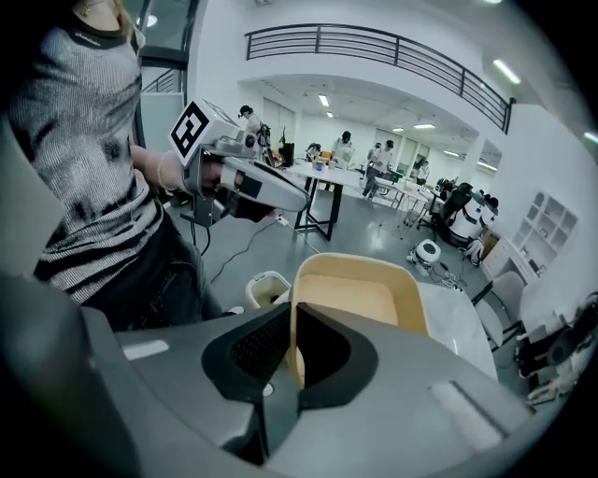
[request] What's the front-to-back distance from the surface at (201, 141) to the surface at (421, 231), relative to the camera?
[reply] approx. 1.9 m
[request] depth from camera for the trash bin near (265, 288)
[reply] approx. 0.8 m
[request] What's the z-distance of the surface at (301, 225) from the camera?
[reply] approx. 1.8 m
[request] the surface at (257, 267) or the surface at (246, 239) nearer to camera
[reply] the surface at (257, 267)
